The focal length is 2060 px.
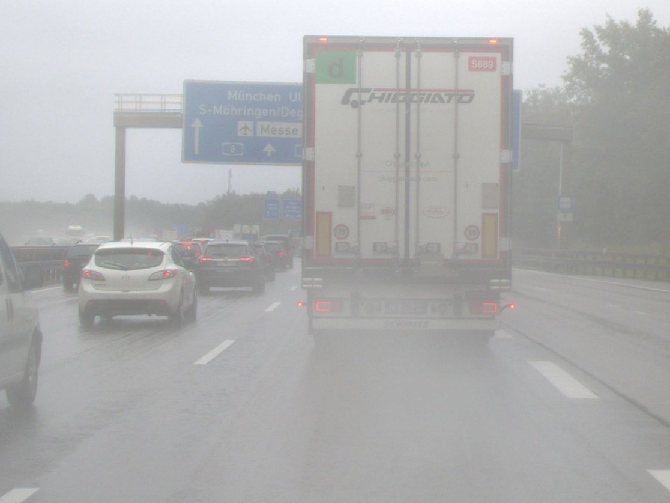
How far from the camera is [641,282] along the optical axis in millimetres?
24940

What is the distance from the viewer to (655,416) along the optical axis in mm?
24979

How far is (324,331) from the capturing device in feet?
82.6

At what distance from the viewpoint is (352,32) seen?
25.1m

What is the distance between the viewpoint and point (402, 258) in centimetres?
2514

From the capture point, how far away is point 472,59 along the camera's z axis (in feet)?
82.4

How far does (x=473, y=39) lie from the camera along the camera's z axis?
82.4 feet

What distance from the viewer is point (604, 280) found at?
24989 millimetres
